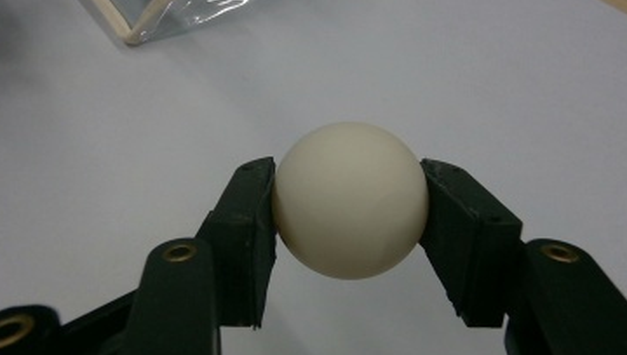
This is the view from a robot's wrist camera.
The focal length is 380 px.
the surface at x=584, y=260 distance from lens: 65 mm.
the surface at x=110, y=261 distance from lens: 177 mm.
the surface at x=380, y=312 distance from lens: 174 mm.
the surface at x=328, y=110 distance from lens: 232 mm.
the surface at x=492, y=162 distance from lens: 220 mm.
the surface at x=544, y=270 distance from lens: 62 mm.
